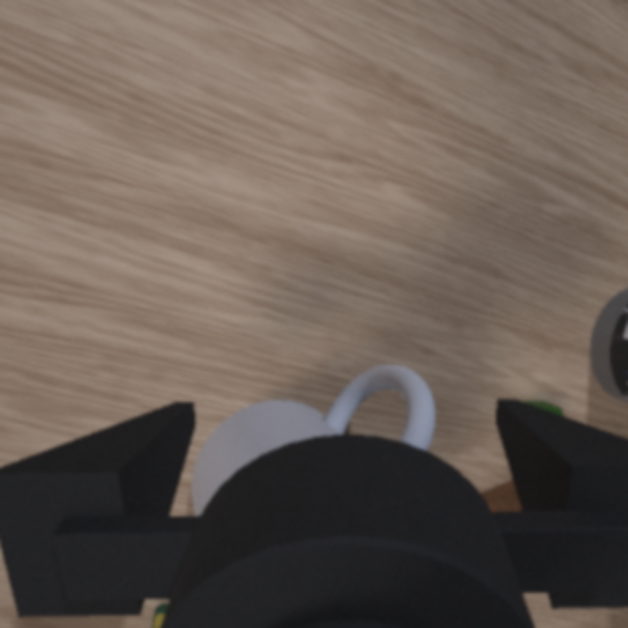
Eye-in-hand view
Which of these is closer to the viewer: pixel (443, 253) or pixel (109, 308)?
[A] pixel (109, 308) [B] pixel (443, 253)
=> [A] pixel (109, 308)
Pixel (390, 129) from pixel (327, 117), distance?
[A] 32 mm [B] 16 mm
=> [A] 32 mm
Estimate depth: pixel (384, 72).
[A] 375 mm [B] 262 mm [C] 537 mm
=> [B] 262 mm
